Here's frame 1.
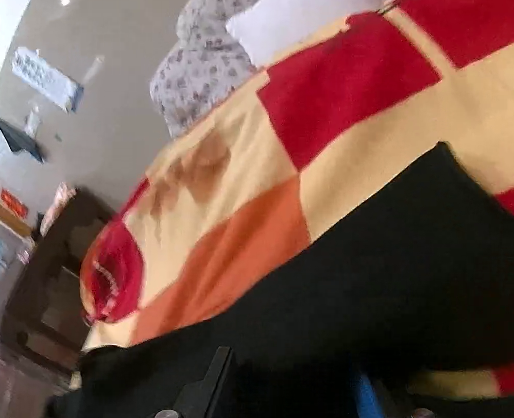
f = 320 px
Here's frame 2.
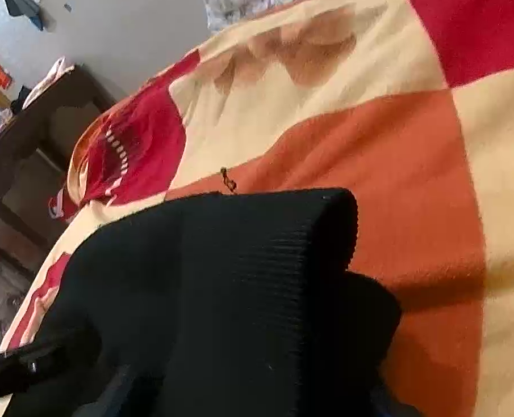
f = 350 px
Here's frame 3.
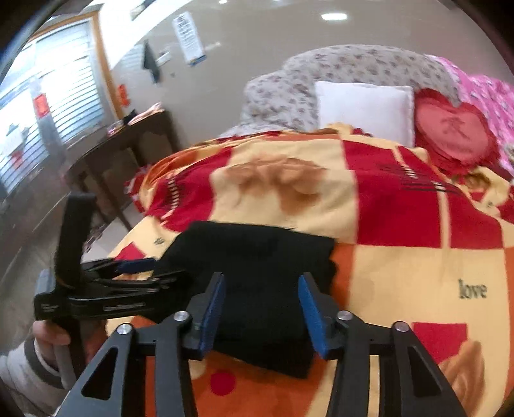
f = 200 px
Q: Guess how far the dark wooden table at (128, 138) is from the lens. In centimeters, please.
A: Close to 121.8 cm.
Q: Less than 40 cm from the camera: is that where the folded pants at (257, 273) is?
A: Yes
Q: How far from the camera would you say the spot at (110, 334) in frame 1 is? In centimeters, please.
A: I'd estimate 37.2 cm.
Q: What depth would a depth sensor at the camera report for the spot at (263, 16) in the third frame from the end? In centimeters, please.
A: Roughly 70.0 cm from the viewpoint.
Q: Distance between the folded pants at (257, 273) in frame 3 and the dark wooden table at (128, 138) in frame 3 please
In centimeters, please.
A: Approximately 164.3 cm.
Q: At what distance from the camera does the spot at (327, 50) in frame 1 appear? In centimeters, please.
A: The spot at (327, 50) in frame 1 sits about 23.2 cm away.
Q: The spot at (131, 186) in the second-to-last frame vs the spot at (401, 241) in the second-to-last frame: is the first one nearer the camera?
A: No
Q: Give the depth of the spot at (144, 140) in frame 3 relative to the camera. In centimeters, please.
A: Close to 172.6 cm.
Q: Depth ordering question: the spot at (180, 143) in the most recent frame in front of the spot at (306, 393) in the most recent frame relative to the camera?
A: No
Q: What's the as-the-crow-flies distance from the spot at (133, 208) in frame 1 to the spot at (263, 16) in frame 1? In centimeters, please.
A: Just about 59.6 cm.
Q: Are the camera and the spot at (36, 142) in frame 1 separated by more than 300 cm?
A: No
